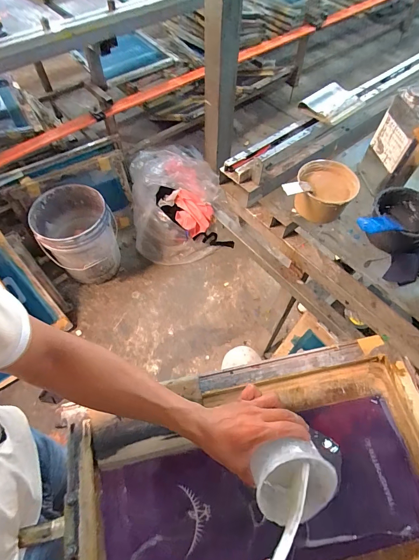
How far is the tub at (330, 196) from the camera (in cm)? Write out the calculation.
Edges: (295, 194), (358, 194)
Physical size ≈ 12.8 cm
Size in the image = 358 − 295 = 63 px
Focal length ≈ 320 px
Depth = focal length × physical size ÷ size in the image = 320 × 12.8 ÷ 63 = 65.0 cm
